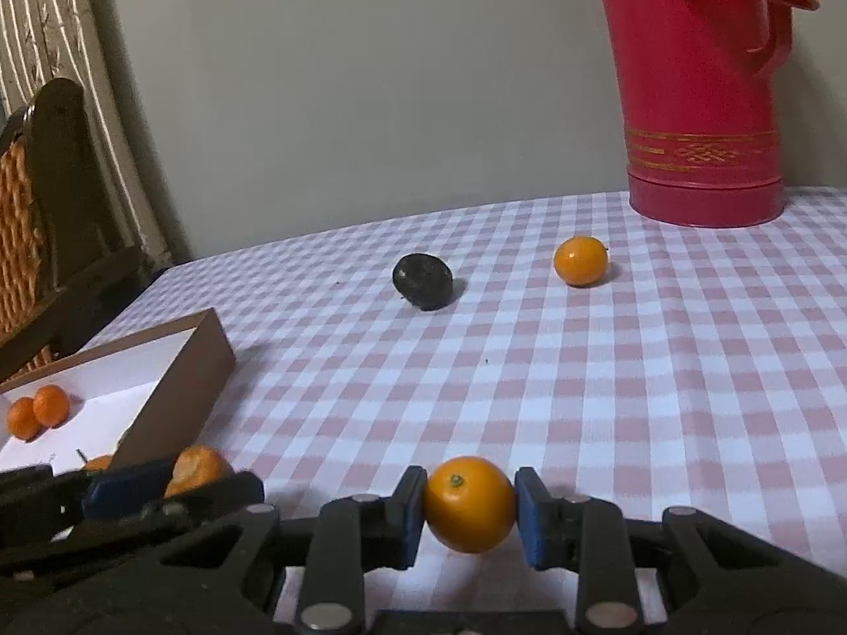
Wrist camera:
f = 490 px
> With the camera looking straight north, which compass direction, east or west, leads from the tall red thermos flask toward the dark round fruit located at column 423, row 278?
West.
> If I'm looking into the lens and want the tall red thermos flask moved next to the orange fruit located at column 469, row 498, do I move it to my left or right?
Right.
> Is it false that the orange fruit located at column 469, row 498 is closer to the camera than the tall red thermos flask?
No.
> Moving straight from the camera at a steady speed, which of the tall red thermos flask or the orange fruit located at column 469, row 498 would be reached sooner?
The orange fruit.
